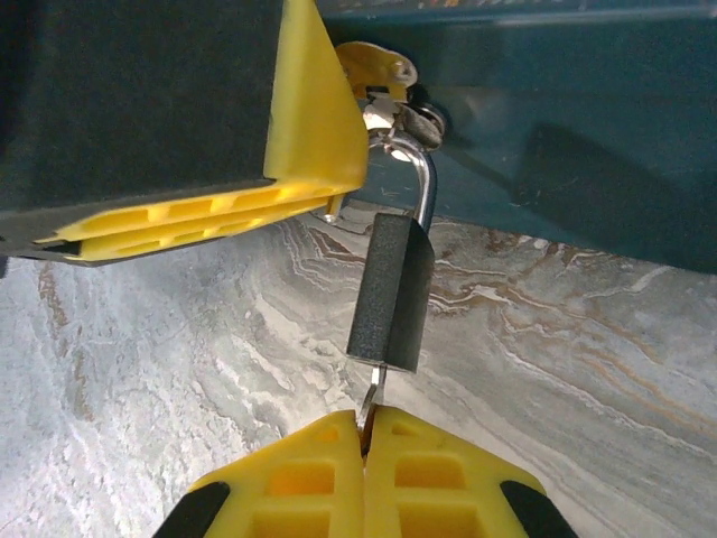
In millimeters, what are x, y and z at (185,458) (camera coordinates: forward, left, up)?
(141, 57, -62)

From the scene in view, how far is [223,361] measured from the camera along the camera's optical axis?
0.501 ft

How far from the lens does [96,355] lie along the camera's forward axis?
0.178m

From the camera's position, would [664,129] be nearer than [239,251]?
Yes

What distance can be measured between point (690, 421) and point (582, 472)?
0.026 metres

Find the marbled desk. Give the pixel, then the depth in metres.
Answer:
[157, 348], 0.168 metres

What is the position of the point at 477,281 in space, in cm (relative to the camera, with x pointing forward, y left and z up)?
(13.1, -3.5, -0.4)

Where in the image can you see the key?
(370, 402)

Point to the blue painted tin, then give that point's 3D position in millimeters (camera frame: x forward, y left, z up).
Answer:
(583, 123), at (84, -43, 28)

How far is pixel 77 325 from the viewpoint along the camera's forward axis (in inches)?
7.54

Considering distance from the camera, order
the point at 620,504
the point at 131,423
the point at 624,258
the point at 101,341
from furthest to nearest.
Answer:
the point at 101,341 → the point at 131,423 → the point at 624,258 → the point at 620,504

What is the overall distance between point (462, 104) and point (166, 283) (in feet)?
0.468

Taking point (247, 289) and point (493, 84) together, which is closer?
point (493, 84)

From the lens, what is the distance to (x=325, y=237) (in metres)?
0.161

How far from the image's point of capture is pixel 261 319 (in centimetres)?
15.5

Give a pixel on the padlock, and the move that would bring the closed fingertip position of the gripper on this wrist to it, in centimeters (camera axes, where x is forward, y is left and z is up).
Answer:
(390, 288), offset (-1.6, -0.4, 3.2)

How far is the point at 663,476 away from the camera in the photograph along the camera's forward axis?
9.4 centimetres

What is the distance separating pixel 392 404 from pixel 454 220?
0.060m

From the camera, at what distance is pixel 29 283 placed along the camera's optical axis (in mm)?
222

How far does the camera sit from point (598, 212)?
0.344 feet

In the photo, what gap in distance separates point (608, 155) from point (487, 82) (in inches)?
1.15
